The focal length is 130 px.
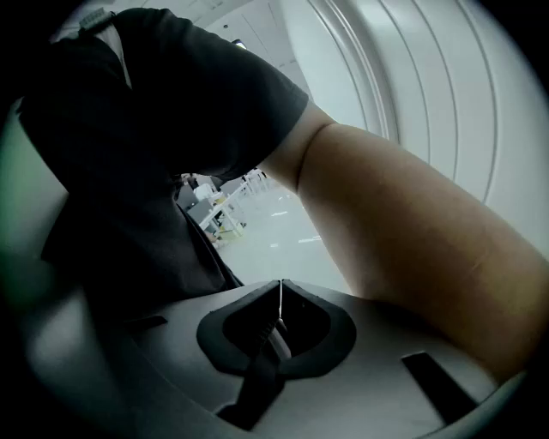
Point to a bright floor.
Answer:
(282,231)

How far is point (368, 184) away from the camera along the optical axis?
7.4 centimetres
